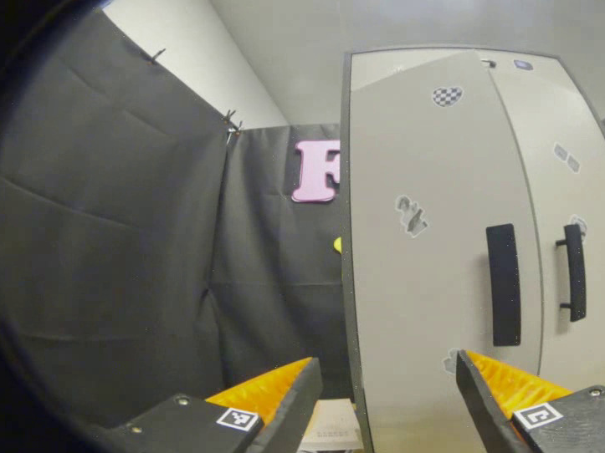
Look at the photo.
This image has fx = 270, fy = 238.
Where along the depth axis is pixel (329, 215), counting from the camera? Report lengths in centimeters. Pixel (329, 215) sits about 105.0 centimeters away.
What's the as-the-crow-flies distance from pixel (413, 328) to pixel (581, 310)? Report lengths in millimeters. Roughly 236 millimeters.
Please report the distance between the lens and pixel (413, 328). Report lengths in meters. Somewhere near 0.330 meters.
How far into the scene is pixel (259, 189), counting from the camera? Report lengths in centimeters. It's about 113.0 centimeters away.
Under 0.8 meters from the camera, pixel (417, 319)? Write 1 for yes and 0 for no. 1
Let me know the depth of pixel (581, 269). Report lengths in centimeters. Somewhere near 18.1 centimeters.
